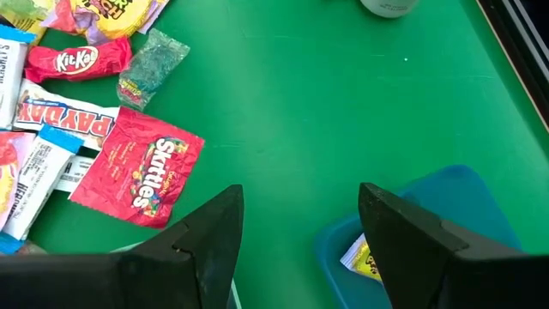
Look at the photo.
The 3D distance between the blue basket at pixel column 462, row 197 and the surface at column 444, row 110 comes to 4.3 inches.
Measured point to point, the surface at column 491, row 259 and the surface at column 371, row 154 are 8.2 inches apart.
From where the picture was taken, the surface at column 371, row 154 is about 10.1 inches away.
